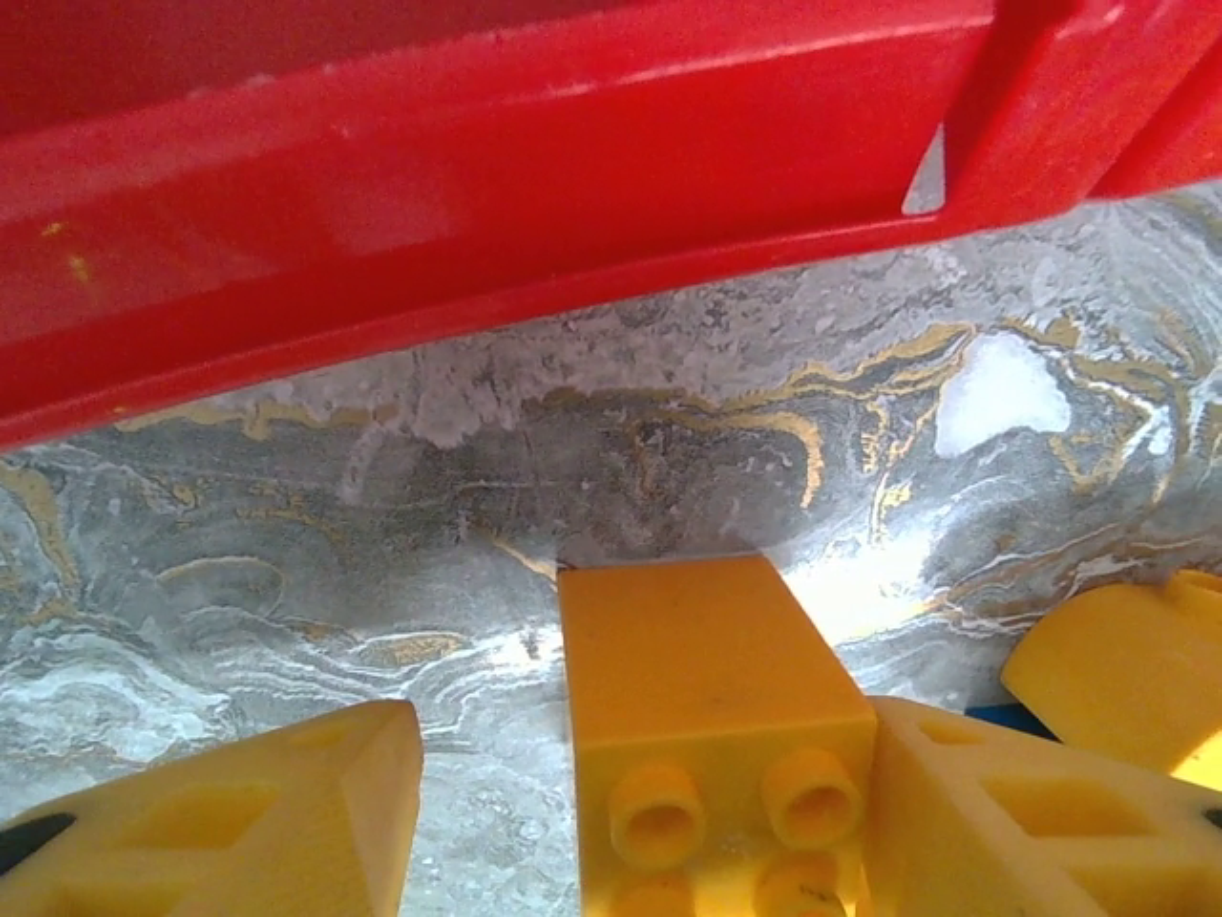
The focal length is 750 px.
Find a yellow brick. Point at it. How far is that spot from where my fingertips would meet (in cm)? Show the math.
Where the fingertips would meet: at (630, 741), depth ≈ 9.3 cm
Yellow brick: at (722, 730), depth ≈ 7.8 cm
Forward = object depth - fingertip depth = 7.8 - 9.3 = -1.5 cm
Right of the fingertips ≈ 0.9 cm
Down from the fingertips ≈ -0.7 cm
Total distance = √(forward² + right² + down²) = √((-1.5)² + 0.9² + (-0.7)²) = 1.9 cm
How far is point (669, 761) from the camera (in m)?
0.078
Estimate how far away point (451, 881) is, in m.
0.125
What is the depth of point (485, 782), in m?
0.119
